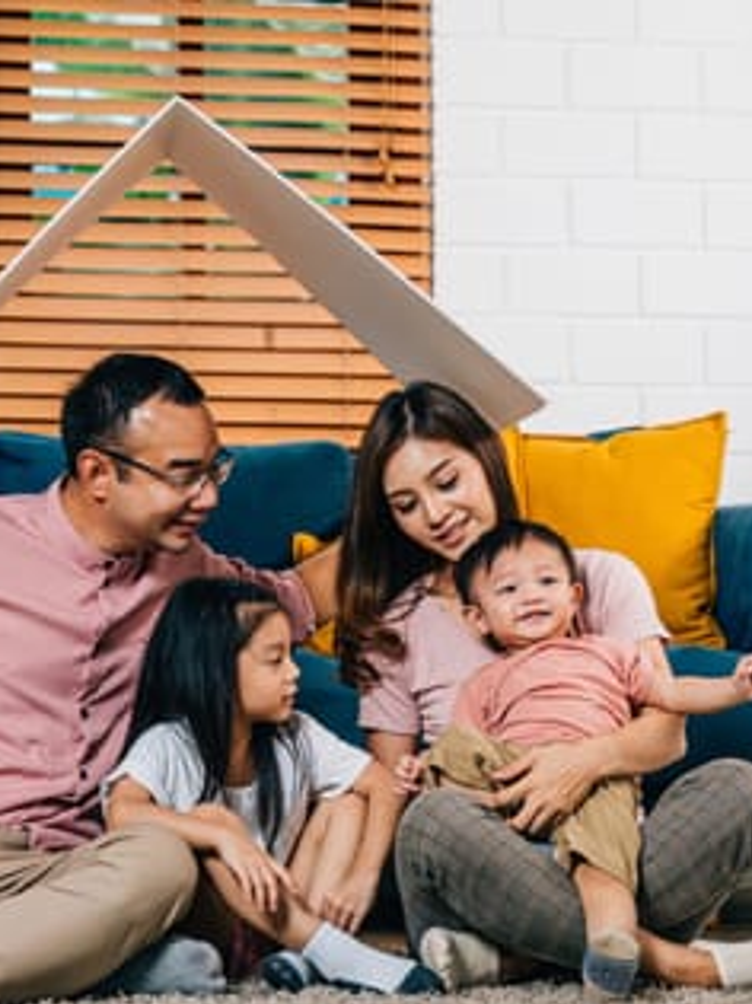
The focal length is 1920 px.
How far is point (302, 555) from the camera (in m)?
3.080
